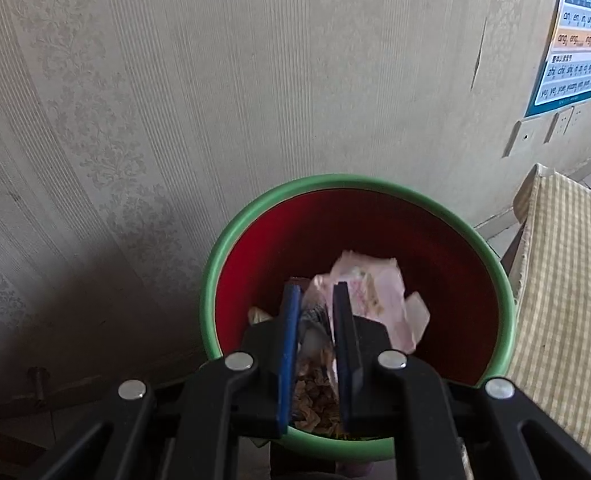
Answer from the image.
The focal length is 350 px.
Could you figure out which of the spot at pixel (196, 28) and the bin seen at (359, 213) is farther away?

bin seen at (359, 213)

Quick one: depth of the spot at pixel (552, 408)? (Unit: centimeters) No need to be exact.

20

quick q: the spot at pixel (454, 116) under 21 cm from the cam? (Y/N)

N

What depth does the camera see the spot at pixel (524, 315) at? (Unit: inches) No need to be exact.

10

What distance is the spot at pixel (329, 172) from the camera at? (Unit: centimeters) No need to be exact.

44

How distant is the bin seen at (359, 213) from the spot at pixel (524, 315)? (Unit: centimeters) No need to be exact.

19

